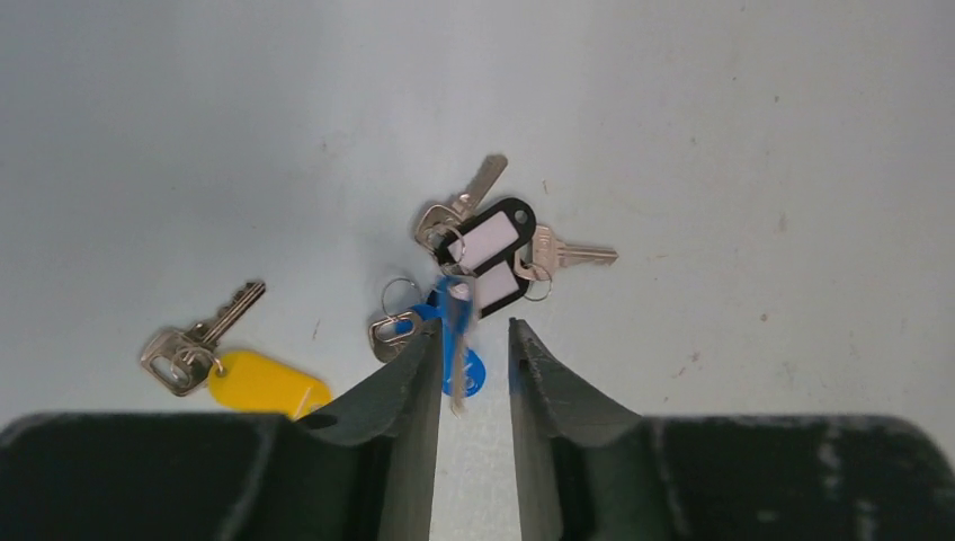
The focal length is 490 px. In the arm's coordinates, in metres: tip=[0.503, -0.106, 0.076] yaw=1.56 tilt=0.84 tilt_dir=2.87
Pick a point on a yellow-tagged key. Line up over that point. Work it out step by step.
Yellow-tagged key: pixel (260, 386)
Going straight down, the gripper lands at: (438, 307)
Gap right in the image ≈ -0.072 m
Gap up in the image ≈ -0.029 m
Image right, in the arm's axes = (cos(yaw), sin(yaw)) = (cos(1.56), sin(1.56)) = (0.011, 1.000)
Image up, in the arm's axes = (-sin(yaw), cos(yaw)) = (-1.000, 0.011)
Move = gap right · image right + gap up · image up = -0.072 · (0.011, 1.000) + (-0.029) · (-1.000, 0.011) = (0.028, -0.072) m
Target = tip + move = (0.503, -0.106) + (0.028, -0.072) = (0.531, -0.178) m
Length of the move = √(0.028² + (-0.072)²) = 0.077 m
Already lined up (within 0.02 m)? 0.077 ≥ 0.02, so no
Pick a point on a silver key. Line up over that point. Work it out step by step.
Silver key: pixel (177, 357)
Going straight down, the gripper lands at: (438, 307)
Gap right in the image ≈ -0.101 m
Gap up in the image ≈ -0.016 m
Image right, in the arm's axes = (cos(yaw), sin(yaw)) = (cos(1.56), sin(1.56)) = (0.011, 1.000)
Image up, in the arm's axes = (-sin(yaw), cos(yaw)) = (-1.000, 0.011)
Move = gap right · image right + gap up · image up = -0.101 · (0.011, 1.000) + (-0.016) · (-1.000, 0.011) = (0.015, -0.101) m
Target = tip + move = (0.503, -0.106) + (0.015, -0.101) = (0.518, -0.207) m
Length of the move = √(0.015² + (-0.101)²) = 0.102 m
Already lined up (within 0.02 m)? 0.102 ≥ 0.02, so no
